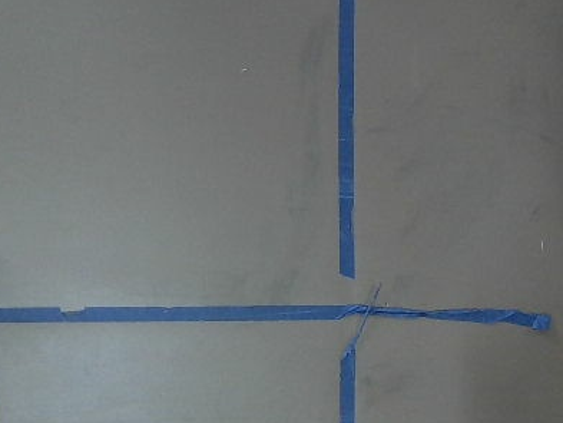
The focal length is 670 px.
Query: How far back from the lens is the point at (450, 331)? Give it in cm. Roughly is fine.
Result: 43
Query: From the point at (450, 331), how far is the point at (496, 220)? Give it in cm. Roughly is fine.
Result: 8
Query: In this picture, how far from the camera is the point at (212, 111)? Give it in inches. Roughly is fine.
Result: 17
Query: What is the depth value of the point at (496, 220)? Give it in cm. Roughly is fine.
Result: 43
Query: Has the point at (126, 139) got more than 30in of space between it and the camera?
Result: Nope
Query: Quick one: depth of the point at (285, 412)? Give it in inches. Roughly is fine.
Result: 17
